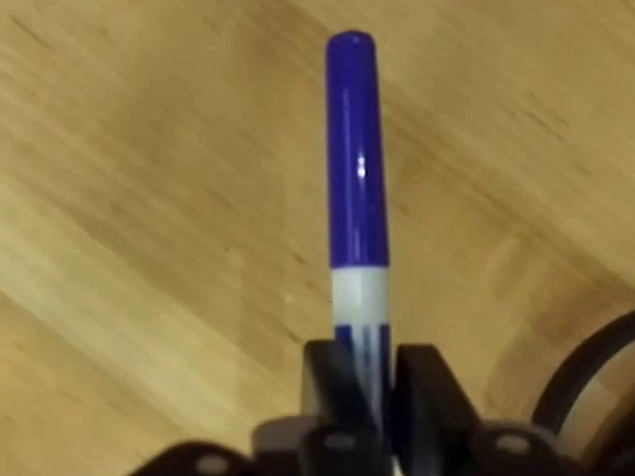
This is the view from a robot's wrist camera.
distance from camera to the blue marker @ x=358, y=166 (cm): 16.2
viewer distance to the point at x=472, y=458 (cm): 12.7
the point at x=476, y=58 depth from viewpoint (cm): 24.0
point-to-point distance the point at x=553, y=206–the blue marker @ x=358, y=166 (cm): 10.0
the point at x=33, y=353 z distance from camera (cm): 22.8
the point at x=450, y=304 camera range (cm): 24.2
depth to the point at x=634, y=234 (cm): 24.8
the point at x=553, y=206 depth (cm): 24.5
